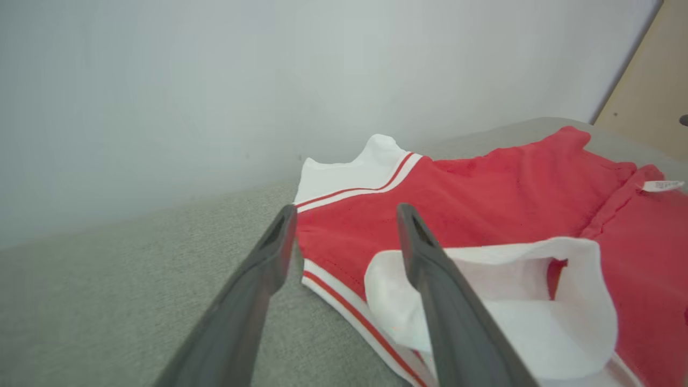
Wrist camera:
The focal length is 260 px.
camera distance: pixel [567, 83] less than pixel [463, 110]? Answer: no
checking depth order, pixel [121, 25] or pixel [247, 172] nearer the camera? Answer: Pretty sure it's pixel [121, 25].
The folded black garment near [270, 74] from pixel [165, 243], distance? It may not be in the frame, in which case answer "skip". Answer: skip
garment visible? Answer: yes
